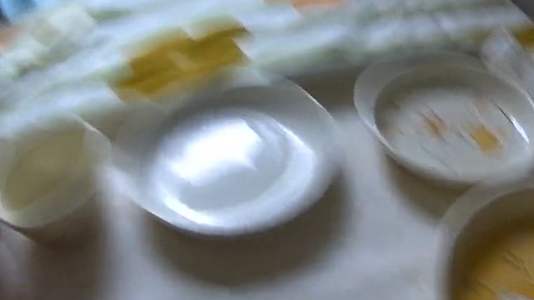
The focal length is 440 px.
Operator: If a grasp were aimed at the exact centre of this view, on which side of the small cream cup-like bowl located at (37, 179) would the gripper close, left or right?
Robot: right
Operator: Poking the small cream cup-like bowl located at (37, 179) so it moves toward the image's vertical centre line: left or right side?
Robot: left
